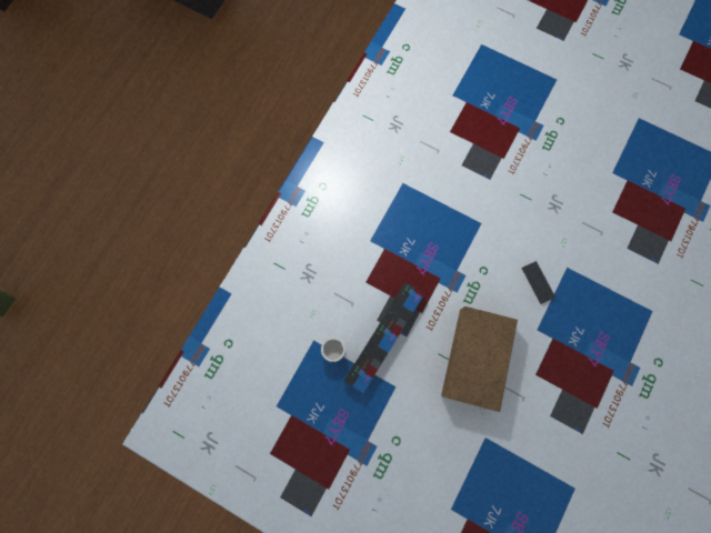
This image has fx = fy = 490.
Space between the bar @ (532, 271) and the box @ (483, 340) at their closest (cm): 5.6
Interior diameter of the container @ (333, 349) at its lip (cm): 3.0
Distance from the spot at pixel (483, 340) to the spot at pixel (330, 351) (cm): 22.7
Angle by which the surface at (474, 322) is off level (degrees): 0
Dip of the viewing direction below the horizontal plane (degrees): 78
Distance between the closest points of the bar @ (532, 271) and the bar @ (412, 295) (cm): 16.2
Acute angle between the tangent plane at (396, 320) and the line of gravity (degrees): 90
